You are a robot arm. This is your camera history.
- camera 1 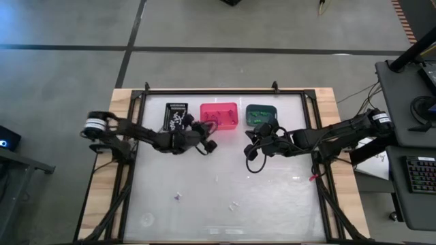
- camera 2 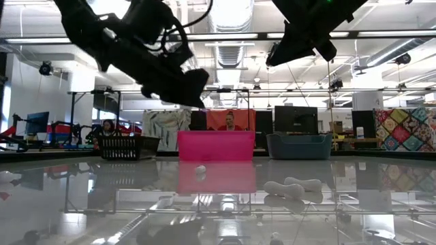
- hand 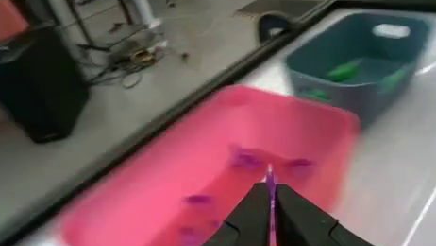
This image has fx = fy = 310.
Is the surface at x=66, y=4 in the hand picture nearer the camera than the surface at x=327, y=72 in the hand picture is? No.
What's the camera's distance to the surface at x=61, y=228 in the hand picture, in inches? Approximately 7.7 inches.
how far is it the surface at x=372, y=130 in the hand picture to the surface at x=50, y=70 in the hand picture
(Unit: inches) Approximately 91.3 inches.
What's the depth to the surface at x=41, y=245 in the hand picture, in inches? Approximately 10.9 inches.
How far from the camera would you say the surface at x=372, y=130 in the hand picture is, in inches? Approximately 11.0 inches.
